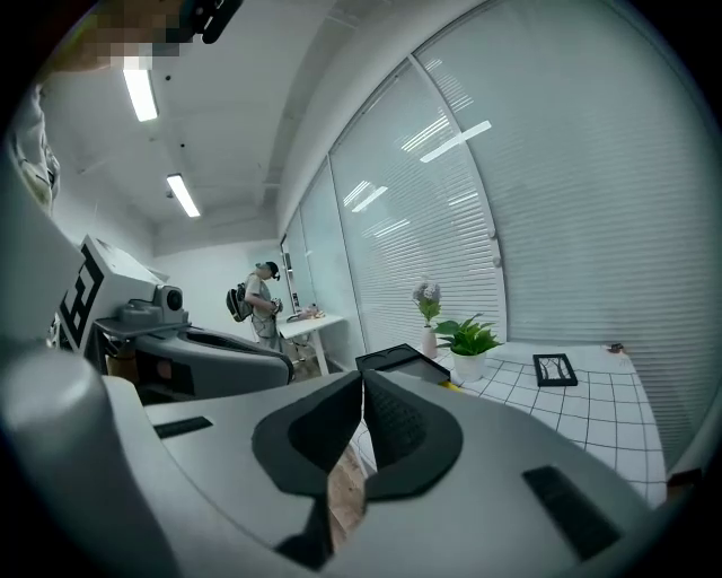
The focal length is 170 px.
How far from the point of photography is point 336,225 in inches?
61.17

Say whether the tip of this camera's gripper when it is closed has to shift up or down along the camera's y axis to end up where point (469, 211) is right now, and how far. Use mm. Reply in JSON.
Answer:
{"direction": "up", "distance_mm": 376}

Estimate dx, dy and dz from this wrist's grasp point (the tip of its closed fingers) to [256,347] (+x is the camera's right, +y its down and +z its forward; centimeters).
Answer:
(-7.4, -0.8, 0.8)

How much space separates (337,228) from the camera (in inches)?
60.74

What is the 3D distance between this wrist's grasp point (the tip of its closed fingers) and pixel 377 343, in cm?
132.5

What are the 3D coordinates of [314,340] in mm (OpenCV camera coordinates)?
(-519, 558, 1740)

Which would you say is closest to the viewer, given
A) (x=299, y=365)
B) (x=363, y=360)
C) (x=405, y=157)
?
(x=363, y=360)

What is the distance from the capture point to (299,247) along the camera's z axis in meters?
2.718

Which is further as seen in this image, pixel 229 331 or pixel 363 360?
pixel 229 331

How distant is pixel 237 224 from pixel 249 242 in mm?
601

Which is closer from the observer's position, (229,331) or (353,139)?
(353,139)

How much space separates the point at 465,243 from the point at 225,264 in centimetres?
464.6

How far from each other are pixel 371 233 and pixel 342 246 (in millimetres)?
436

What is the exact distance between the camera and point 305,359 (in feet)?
8.817

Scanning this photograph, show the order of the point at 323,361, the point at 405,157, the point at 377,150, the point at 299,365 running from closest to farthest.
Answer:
the point at 405,157, the point at 377,150, the point at 323,361, the point at 299,365

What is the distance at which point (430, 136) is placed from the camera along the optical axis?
0.649 metres

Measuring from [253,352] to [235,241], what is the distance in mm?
4774

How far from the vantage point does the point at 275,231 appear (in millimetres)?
4032

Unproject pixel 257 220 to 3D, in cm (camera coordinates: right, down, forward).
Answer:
(-270.5, -173.8, 382.5)

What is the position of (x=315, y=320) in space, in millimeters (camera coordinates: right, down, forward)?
(-544, 366, 1896)

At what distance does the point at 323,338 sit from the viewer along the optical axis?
255.6cm

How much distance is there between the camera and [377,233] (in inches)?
44.38

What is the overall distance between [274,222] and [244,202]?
0.933m

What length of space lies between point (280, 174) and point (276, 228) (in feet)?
4.845

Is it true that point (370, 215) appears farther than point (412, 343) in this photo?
Yes

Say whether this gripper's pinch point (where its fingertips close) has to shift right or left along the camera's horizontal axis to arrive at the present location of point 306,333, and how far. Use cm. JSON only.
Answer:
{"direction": "left", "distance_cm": 52.1}

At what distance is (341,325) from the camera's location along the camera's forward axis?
188.9 cm
